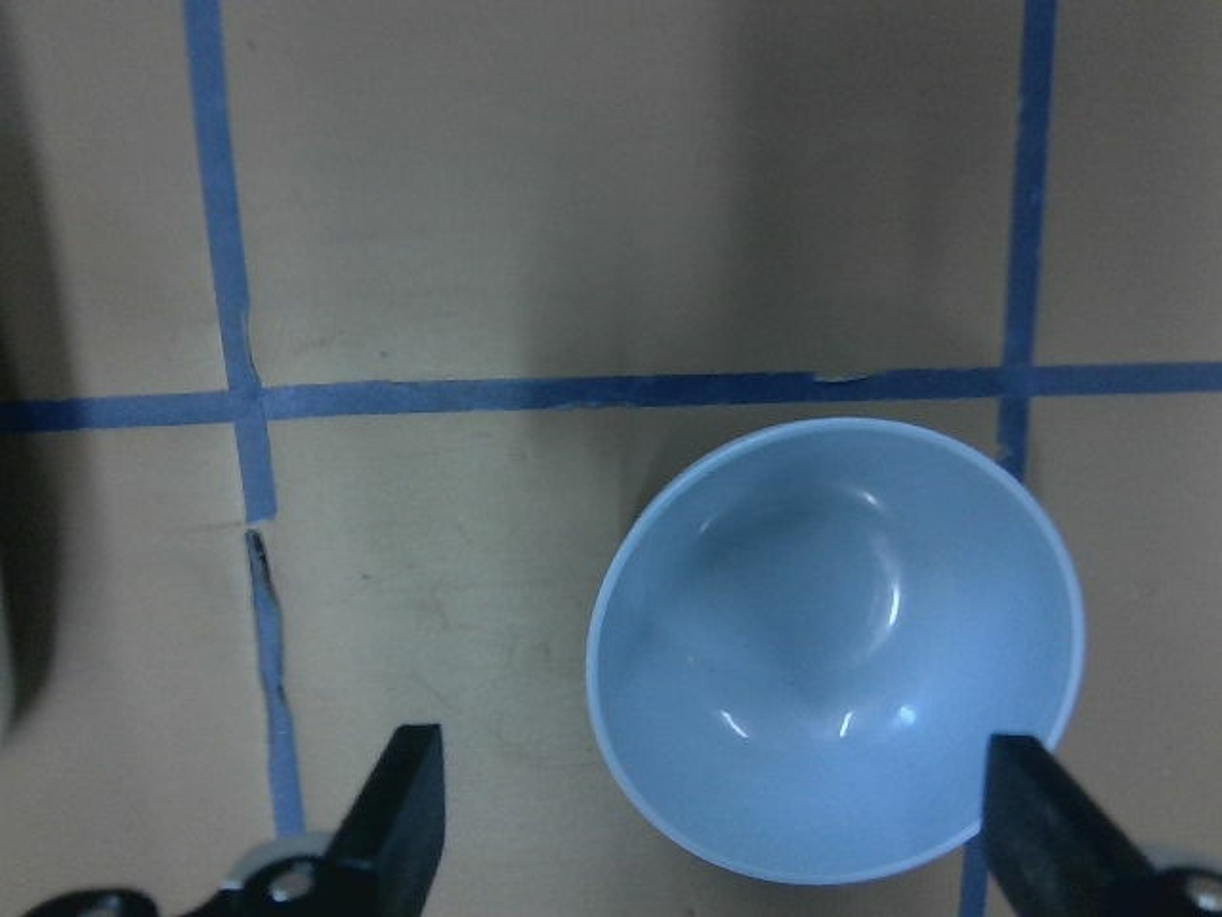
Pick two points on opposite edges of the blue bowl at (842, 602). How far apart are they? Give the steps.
Actual size ~ 13.5 cm
Opposite edges: (665, 832), (994, 465)
Size in pixels = sqrt((994 - 665)**2 + (832 - 465)**2) = 493 px
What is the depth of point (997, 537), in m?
0.25
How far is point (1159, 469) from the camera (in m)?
0.29
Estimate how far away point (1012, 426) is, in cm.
28.3
